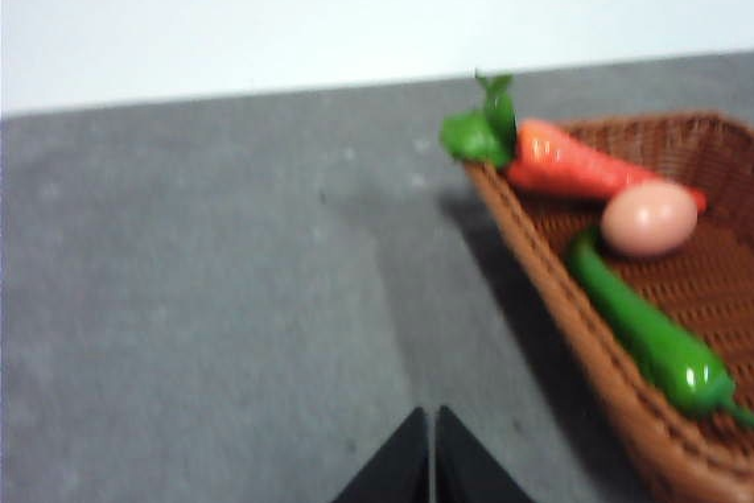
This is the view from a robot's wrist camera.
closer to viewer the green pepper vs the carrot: green pepper
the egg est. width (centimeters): 5.5
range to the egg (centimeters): 34.6
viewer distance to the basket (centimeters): 17.9
